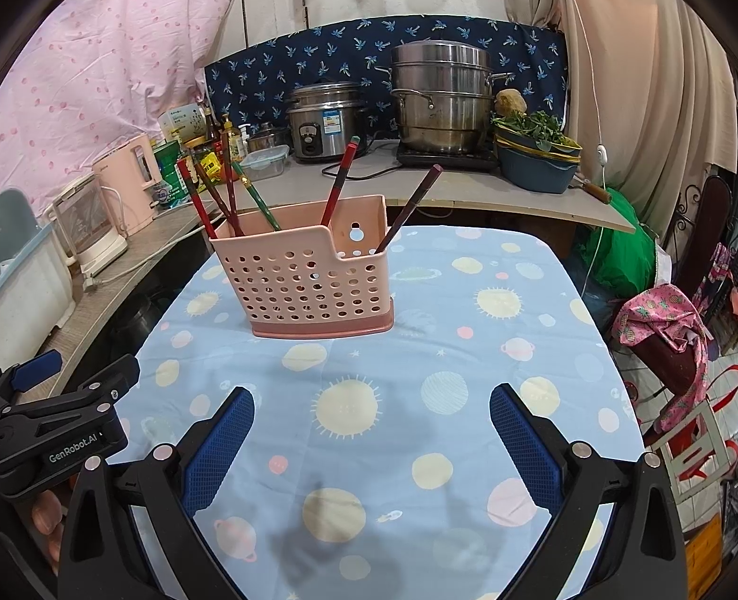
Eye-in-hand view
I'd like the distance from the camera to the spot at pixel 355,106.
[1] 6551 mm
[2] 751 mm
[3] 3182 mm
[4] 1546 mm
[2] 751 mm
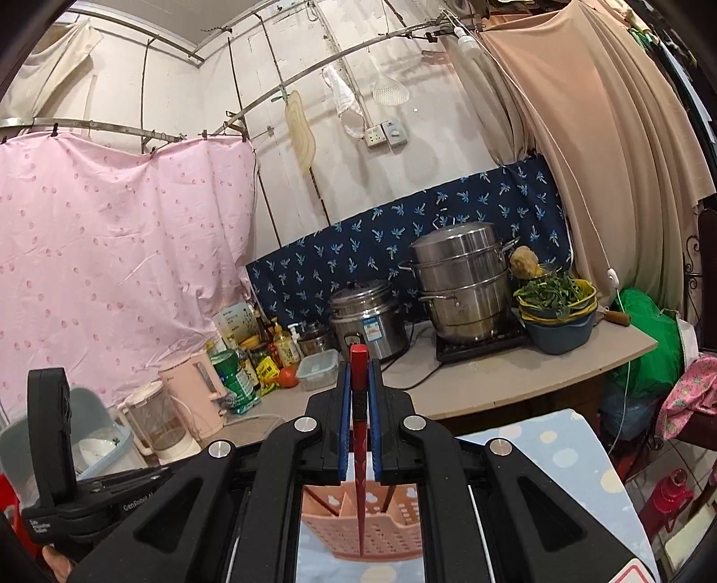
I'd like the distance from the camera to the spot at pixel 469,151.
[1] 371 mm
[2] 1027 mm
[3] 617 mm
[2] 1027 mm
